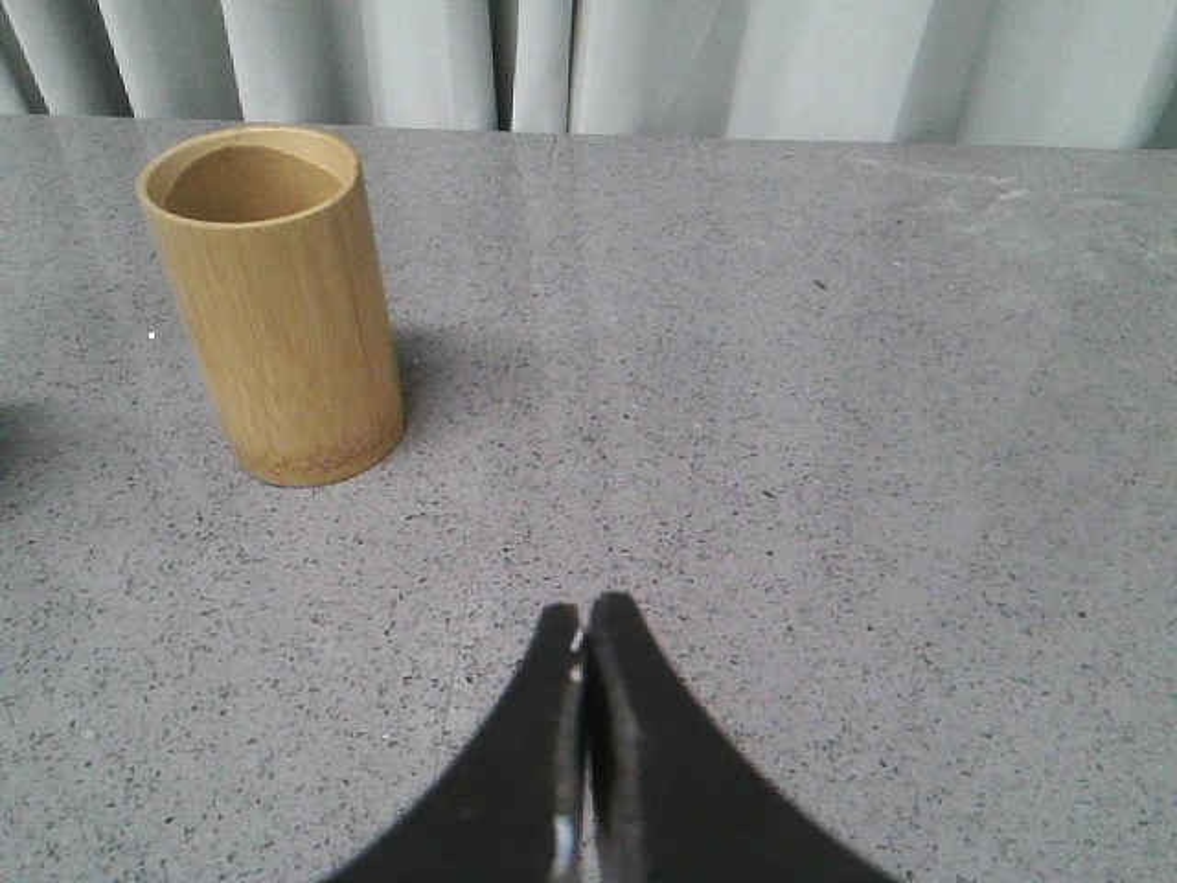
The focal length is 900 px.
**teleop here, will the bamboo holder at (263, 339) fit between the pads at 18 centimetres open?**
Yes.

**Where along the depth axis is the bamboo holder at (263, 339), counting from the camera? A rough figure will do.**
33 centimetres.

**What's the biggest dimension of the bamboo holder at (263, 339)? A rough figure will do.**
15 centimetres.

